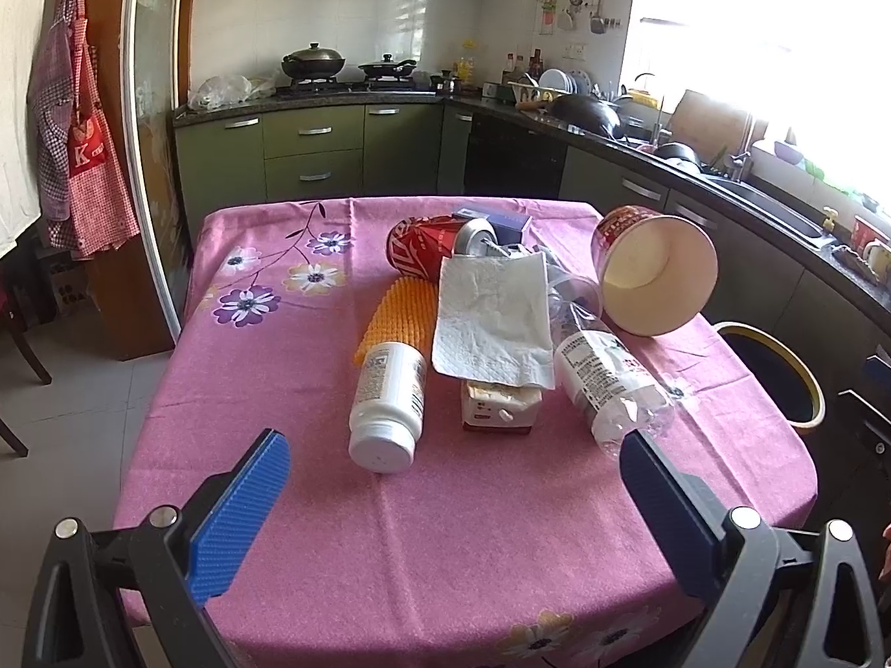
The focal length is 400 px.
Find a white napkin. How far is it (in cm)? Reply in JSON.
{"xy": [494, 323], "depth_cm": 31.7}
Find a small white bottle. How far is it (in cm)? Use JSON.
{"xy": [386, 420], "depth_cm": 23.1}
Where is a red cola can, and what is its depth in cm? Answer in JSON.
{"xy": [418, 244], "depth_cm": 39.4}
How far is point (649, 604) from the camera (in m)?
0.185
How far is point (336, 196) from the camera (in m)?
1.796
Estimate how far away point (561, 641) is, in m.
0.176
